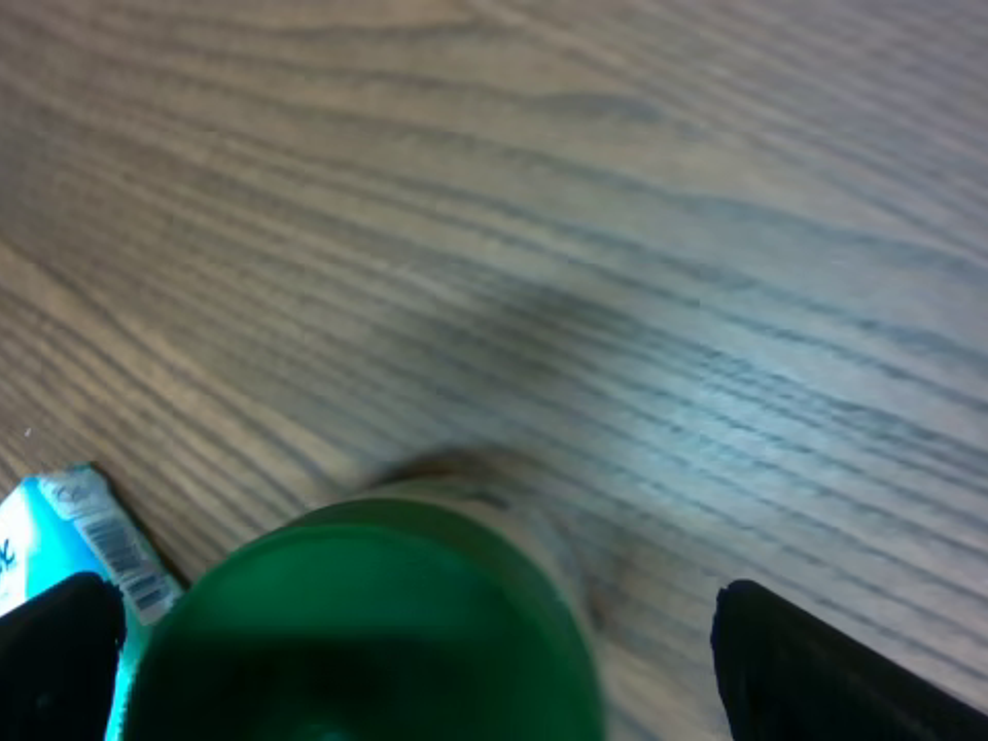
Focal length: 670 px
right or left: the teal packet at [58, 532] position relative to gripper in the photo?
left
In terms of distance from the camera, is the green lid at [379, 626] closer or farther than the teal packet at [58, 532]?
closer
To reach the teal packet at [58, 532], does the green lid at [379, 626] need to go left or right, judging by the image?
left
